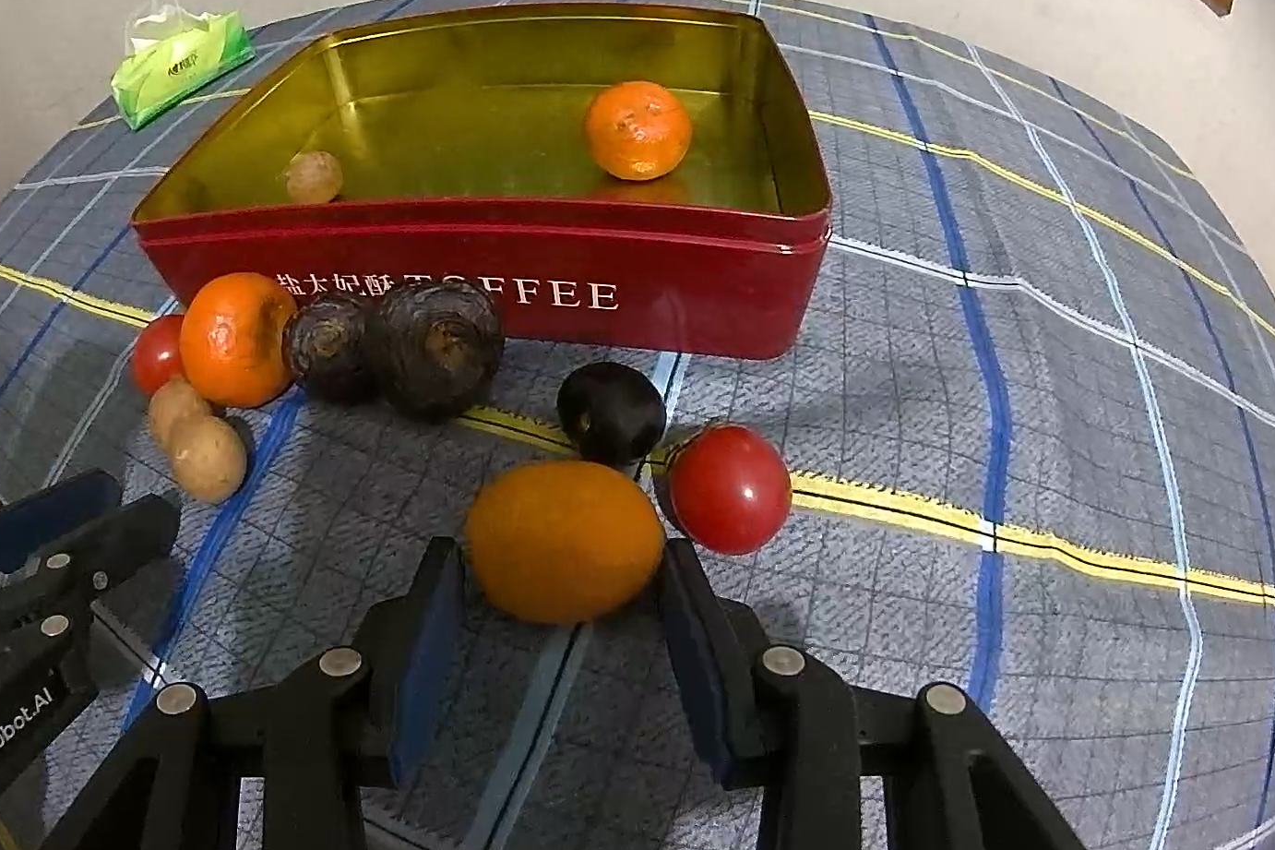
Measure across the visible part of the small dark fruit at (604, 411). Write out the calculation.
Real size ~ 2.8 cm
Endpoints: (557, 394), (663, 434)
Size in the image = sqrt((663 - 557)**2 + (434 - 394)**2) = 113 px
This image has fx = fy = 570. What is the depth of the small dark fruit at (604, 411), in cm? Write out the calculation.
Depth = focal length * real size / size in the image = 570 * 2.8 / 113 = 14.1 cm
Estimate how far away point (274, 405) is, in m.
0.165
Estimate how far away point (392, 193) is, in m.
0.224
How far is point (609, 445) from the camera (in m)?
0.132
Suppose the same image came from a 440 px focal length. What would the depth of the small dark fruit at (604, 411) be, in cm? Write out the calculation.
Depth = focal length * real size / size in the image = 440 * 2.8 / 113 = 10.9 cm
